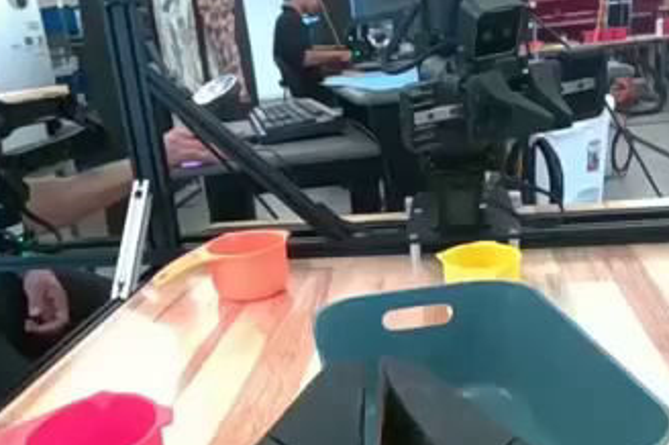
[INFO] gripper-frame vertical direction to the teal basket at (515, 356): down
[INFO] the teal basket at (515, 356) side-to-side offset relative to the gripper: 12.5cm to the right
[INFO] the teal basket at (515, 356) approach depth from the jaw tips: 29.5cm
